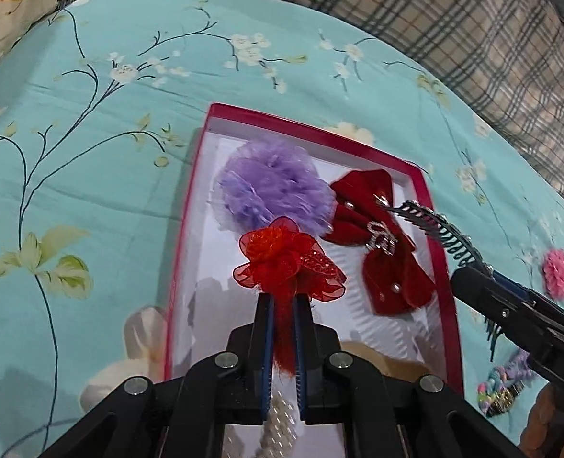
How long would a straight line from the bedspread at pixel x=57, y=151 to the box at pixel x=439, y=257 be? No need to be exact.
13 inches.
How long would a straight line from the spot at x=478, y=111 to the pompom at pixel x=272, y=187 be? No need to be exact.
18 inches.
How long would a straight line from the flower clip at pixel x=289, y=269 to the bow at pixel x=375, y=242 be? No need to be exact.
5 inches.
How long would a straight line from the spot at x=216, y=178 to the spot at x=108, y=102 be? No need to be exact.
5 inches.
